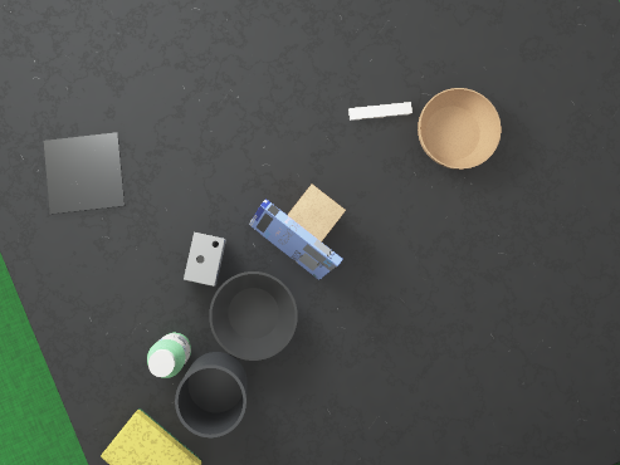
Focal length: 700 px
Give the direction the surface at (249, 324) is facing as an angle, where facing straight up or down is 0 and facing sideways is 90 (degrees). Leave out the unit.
0
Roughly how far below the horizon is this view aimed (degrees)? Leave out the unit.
85
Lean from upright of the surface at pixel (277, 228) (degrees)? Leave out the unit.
17
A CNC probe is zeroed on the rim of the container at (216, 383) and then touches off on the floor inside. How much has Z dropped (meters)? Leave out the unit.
0.117
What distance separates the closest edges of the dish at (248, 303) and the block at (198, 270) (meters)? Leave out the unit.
0.006
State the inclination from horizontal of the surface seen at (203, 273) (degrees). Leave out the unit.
0
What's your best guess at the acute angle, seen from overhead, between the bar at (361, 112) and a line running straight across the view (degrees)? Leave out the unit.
6
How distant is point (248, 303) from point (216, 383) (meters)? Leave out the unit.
0.114
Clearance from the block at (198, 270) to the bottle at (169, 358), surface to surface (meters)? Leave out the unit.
0.073
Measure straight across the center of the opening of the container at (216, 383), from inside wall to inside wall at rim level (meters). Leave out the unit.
0.076
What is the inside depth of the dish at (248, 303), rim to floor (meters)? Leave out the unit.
0.042
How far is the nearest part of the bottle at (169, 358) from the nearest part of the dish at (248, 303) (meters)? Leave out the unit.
0.037
